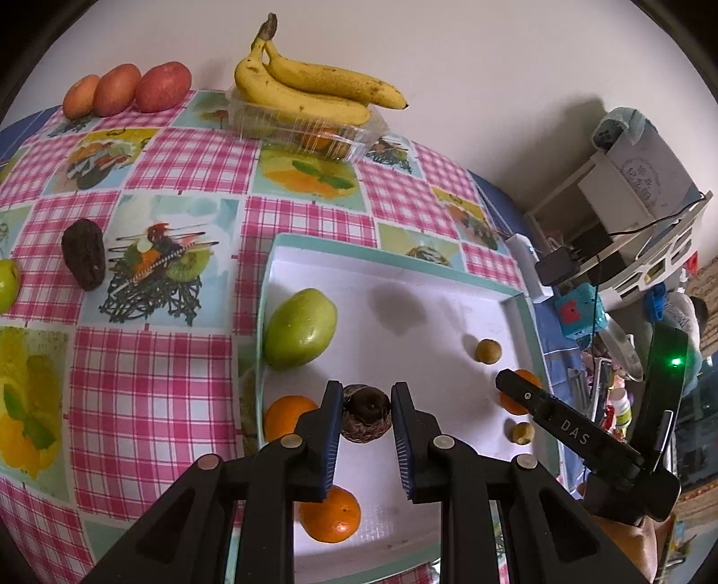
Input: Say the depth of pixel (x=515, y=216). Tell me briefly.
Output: Approximately 50.7 cm.
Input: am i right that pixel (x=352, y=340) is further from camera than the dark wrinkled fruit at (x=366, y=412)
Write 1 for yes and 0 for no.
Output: 1
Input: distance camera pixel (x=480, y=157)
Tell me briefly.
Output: Close to 45.4 cm.
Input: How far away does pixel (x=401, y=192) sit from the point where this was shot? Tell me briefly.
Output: Its depth is about 30.8 cm.
